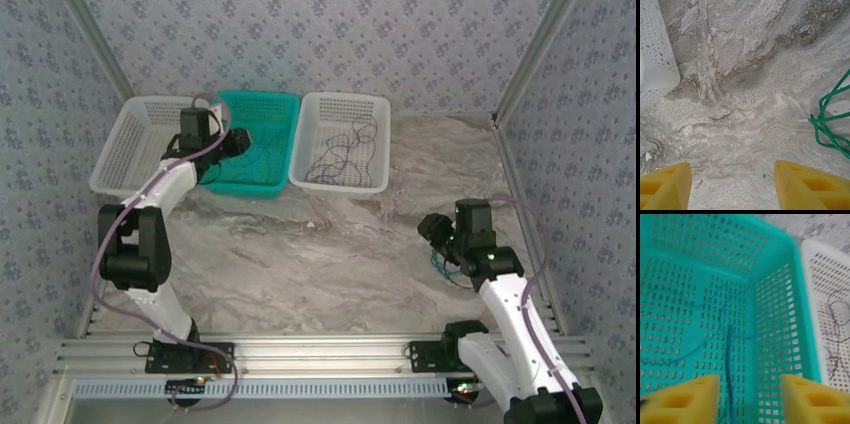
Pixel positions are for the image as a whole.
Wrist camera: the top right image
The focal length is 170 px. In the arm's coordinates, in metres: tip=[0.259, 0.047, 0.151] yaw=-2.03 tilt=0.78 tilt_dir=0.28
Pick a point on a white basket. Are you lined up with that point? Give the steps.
White basket: at (651, 57)
Spot straight below the gripper: (794, 143)
Offset right in the picture: about -0.165 m
Offset up in the picture: about 0.120 m
Picture right, in the arm's axes = (cos(yaw), sin(yaw)) = (cos(-2.03), sin(-2.03)) = (-0.443, -0.896)
Picture up, in the arm's axes = (-sin(yaw), cos(yaw)) = (0.896, -0.443)
Move = offset right * picture right + offset up * picture up = -0.165 * (-0.443, -0.896) + 0.120 * (0.896, -0.443) = (0.181, 0.095) m
Target = tip + move = (0.259, 0.047) + (0.181, 0.095) = (0.440, 0.142) m
Length of the move = sqrt(0.181^2 + 0.095^2) = 0.204 m
Lined up (within 0.02 m)? 0.204 >= 0.02, so no
